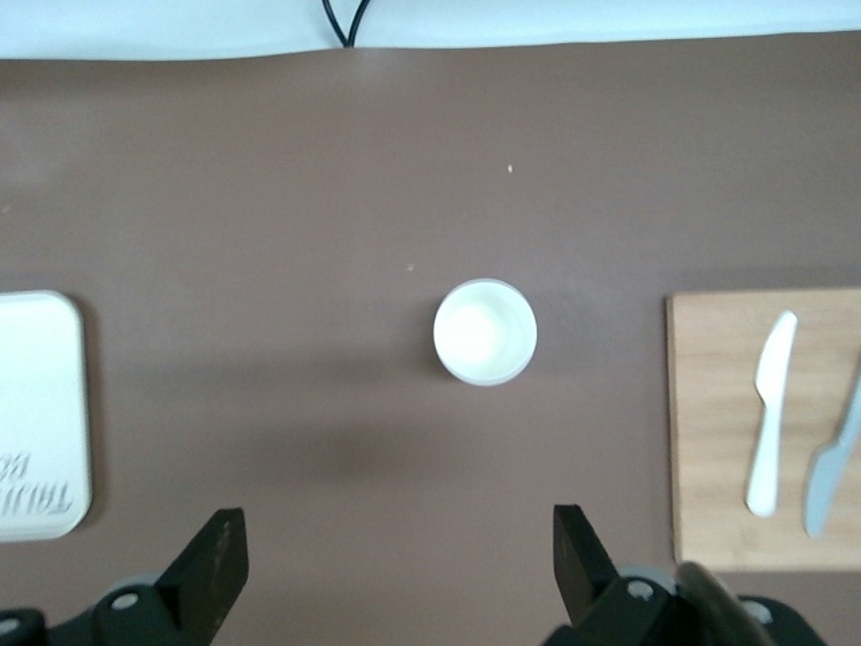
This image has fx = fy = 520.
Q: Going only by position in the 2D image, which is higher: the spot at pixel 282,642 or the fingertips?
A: The fingertips are higher in the 2D image.
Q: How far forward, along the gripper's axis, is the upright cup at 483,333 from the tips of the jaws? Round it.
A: Still 30 centimeters.
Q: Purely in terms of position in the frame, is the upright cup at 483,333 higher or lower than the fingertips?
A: In the frame, the upright cup at 483,333 appears higher than the fingertips.
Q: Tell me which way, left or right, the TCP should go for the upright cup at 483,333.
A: Going by the photo, right.
